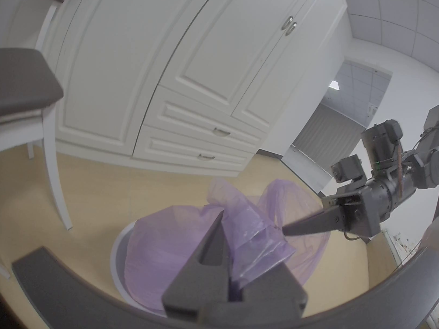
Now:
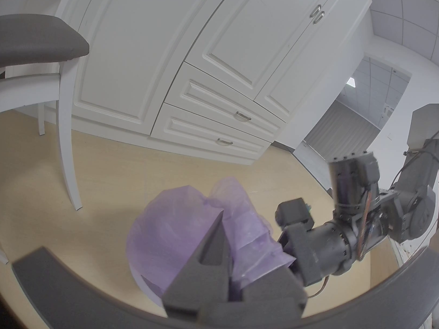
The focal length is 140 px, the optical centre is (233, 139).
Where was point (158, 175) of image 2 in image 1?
[142, 193]
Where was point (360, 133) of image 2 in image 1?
[347, 133]
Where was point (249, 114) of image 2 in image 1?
[228, 128]
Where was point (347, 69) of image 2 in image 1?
[327, 74]
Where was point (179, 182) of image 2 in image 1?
[162, 199]
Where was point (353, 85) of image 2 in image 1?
[337, 88]
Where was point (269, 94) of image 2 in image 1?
[246, 108]
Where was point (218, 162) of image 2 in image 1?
[203, 176]
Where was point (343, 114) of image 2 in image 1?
[329, 116]
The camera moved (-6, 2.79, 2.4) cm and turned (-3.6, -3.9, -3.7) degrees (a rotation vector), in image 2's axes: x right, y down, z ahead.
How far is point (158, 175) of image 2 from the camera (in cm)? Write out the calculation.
Same point in image 1: (142, 193)
Lens distortion: too large to triangulate
Depth ≈ 55.2 cm
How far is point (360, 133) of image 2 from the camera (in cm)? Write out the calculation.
Same point in image 1: (347, 133)
Lens distortion: too large to triangulate
Depth ≈ 439.5 cm
